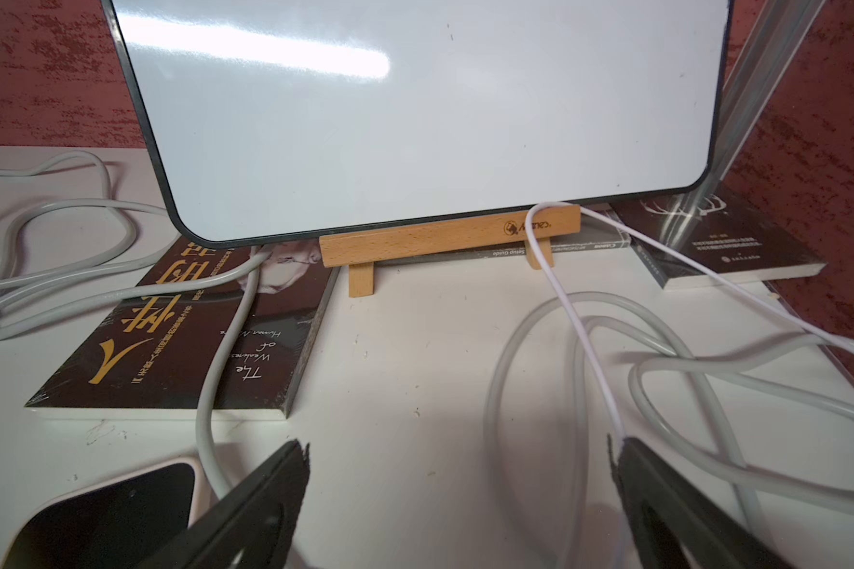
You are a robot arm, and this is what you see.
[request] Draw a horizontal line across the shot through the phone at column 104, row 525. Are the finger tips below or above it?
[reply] Above.
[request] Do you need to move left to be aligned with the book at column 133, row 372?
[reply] Yep.
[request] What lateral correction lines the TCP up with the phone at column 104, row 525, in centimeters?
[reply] 16.5 cm to the left.
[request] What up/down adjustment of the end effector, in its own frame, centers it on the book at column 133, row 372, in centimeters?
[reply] 5.2 cm down.
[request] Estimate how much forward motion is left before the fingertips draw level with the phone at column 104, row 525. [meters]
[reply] About 0.022 m.
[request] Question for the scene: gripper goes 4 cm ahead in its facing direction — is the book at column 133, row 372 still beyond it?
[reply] Yep.
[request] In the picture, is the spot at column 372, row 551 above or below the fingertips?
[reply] Below.
